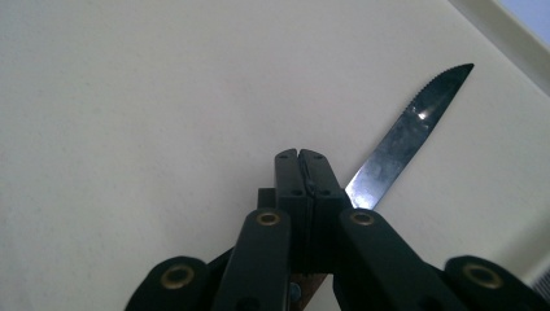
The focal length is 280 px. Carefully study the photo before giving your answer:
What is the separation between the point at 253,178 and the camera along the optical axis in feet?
0.373

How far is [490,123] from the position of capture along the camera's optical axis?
139 mm

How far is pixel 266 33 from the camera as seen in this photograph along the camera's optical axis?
14.5 centimetres

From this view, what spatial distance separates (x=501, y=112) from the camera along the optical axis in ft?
0.468

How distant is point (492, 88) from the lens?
0.486 feet

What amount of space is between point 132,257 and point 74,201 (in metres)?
0.031

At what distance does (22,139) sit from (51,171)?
0.062 ft

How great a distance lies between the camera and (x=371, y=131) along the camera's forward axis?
12.9 centimetres

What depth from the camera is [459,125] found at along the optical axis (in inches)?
5.38

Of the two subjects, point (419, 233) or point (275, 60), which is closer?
point (419, 233)

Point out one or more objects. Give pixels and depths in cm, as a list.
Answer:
- knife (405, 138): 13.0 cm

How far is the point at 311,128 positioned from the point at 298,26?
61 millimetres

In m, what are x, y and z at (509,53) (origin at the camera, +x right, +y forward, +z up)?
(0.131, 0.156, 0.057)

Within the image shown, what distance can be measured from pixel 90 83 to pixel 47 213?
0.056m

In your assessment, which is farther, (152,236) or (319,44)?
(319,44)

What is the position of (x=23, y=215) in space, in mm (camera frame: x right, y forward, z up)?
(-88, 98, -21)

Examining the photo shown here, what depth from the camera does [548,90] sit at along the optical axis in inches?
5.84

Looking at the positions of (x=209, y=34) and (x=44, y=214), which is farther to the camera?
(x=209, y=34)
